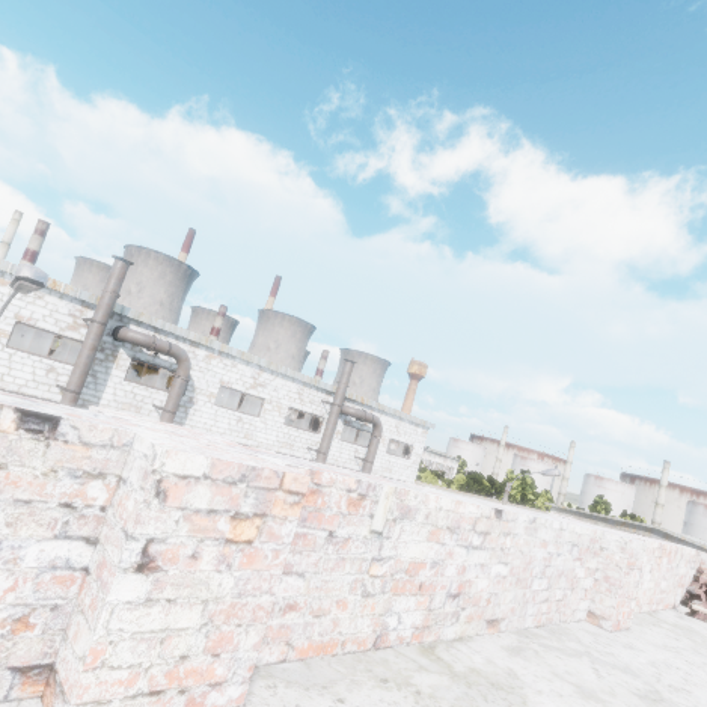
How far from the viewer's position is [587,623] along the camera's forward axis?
4402 mm

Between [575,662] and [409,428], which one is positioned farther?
[409,428]

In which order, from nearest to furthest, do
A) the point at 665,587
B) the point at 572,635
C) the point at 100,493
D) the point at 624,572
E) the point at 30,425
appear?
1. the point at 30,425
2. the point at 100,493
3. the point at 572,635
4. the point at 624,572
5. the point at 665,587

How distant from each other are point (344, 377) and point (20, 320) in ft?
52.2

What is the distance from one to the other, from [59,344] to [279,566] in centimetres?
6165

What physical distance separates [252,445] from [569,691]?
23.4 metres

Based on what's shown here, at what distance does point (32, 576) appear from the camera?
1.33m

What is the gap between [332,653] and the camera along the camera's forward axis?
2221 millimetres

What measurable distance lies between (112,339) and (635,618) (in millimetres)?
19659

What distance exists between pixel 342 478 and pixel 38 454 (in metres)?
1.23

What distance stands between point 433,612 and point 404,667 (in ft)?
1.48

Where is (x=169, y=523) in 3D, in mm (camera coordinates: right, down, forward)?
(-545, 503, 1396)

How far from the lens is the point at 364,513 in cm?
228

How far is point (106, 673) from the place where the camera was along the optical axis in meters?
1.31

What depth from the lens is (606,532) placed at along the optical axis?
4568 mm

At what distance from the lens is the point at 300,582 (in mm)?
2045

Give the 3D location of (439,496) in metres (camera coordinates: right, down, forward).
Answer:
(0.46, 0.79, 2.70)

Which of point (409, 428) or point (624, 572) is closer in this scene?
point (624, 572)

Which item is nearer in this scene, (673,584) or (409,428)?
(673,584)

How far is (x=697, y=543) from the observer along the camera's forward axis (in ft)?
122

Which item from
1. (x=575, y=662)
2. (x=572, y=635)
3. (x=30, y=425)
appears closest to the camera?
(x=30, y=425)

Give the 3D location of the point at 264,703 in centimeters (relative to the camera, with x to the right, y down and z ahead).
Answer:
(-32, 124, 171)

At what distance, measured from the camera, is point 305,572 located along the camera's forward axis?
206 cm
